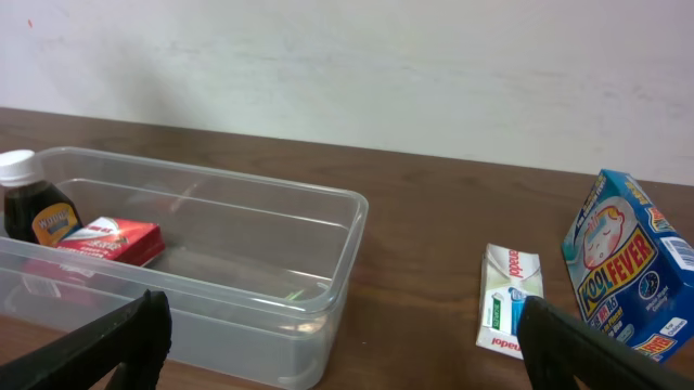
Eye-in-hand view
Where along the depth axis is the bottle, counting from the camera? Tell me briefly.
The bottle sits about 29.7 cm away.
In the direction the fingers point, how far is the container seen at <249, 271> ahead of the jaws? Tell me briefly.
Approx. 21.1 cm.
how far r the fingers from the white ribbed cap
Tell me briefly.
It's 32.3 cm.
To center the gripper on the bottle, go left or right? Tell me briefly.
left
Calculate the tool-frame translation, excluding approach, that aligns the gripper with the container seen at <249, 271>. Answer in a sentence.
Move the gripper 9.4 cm to the left and 14.3 cm down.
